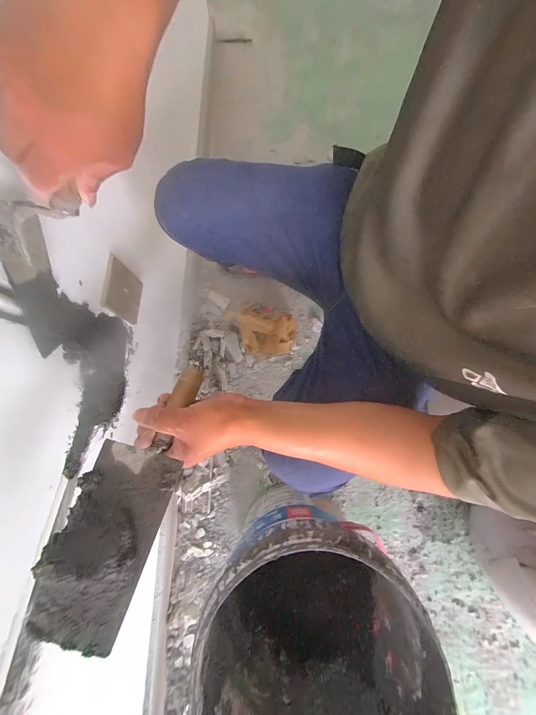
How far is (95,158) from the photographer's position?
0.190m

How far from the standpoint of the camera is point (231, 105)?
919 millimetres

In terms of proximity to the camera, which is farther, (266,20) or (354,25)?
(266,20)

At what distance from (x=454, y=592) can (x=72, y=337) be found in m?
1.004

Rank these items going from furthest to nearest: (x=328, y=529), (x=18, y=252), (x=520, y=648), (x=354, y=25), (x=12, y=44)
(x=354, y=25) > (x=520, y=648) > (x=328, y=529) > (x=18, y=252) > (x=12, y=44)

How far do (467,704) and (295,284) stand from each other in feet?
3.344

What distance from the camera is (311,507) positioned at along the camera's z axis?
1.565ft

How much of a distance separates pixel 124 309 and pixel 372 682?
2.397 feet

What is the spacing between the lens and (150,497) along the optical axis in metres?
0.222

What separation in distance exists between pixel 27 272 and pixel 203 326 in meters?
0.500

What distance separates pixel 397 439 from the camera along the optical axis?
0.876ft

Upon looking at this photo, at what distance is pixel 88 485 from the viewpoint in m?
0.217

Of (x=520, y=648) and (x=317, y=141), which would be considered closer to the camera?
(x=520, y=648)

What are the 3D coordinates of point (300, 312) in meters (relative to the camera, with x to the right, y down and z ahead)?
(0.103, -0.142, 0.765)

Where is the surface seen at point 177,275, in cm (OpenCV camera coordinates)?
(-24.1, -21.7, 64.4)

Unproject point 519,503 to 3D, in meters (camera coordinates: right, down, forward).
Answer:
(0.212, 0.123, 0.204)

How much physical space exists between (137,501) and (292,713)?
18.66 inches

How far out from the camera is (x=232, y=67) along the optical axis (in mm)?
927

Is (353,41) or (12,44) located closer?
(12,44)

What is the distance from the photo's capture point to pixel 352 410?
0.297 meters

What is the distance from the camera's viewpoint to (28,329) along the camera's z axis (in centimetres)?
26.2

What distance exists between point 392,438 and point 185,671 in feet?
2.540

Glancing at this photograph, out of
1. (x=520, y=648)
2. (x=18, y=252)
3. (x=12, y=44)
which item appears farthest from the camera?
(x=520, y=648)
